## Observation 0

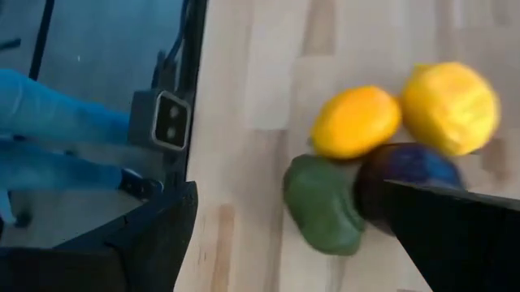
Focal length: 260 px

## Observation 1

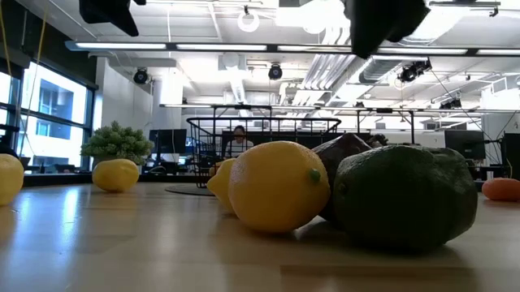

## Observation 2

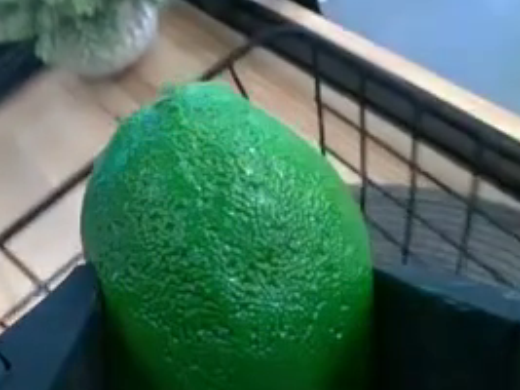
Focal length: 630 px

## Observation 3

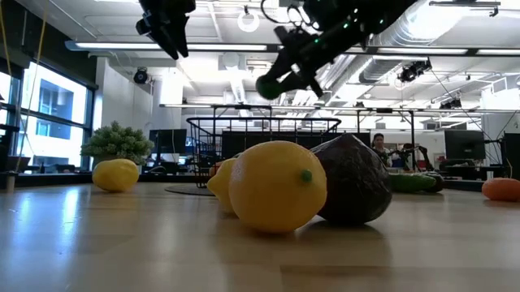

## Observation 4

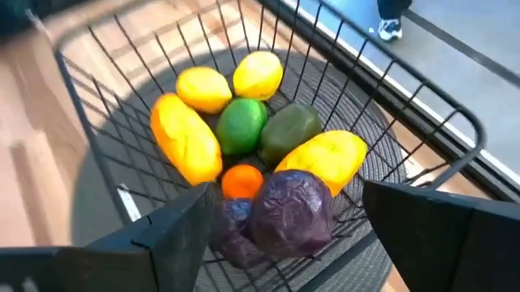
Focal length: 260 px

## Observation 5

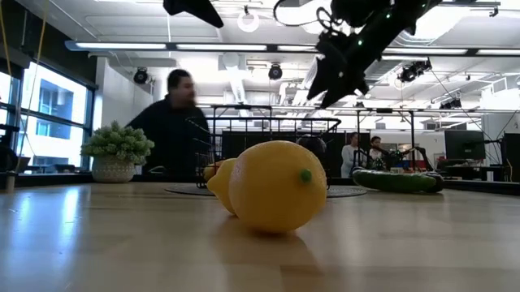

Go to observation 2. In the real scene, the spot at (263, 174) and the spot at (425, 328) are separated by 3 cm, point to point.
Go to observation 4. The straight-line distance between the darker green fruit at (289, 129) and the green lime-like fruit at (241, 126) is 5 cm.
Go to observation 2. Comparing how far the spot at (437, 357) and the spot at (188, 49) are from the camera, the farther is the spot at (188, 49).
